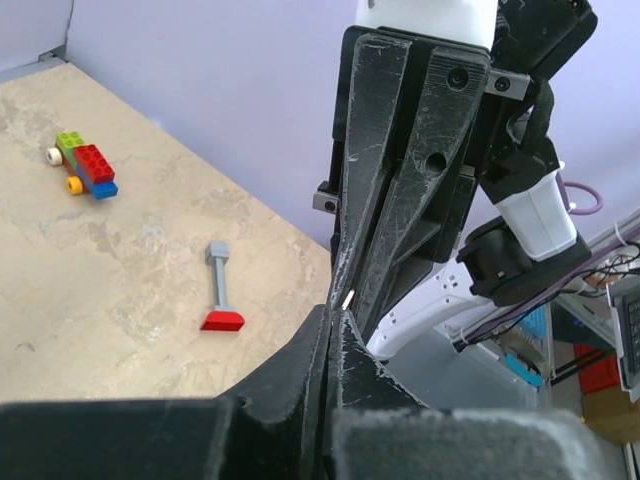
Okay, how far behind the point at [354, 196] does the point at [88, 341] sit?
43.5 cm.
How far does the point at [389, 316] lie from the point of view of this shot?
59.6 cm.
Which is the closer of the two, the point at [411, 242] or the point at [285, 23]?
The point at [411, 242].
Which is the more faraway one, the point at [583, 414] or the point at [100, 131]?
The point at [583, 414].
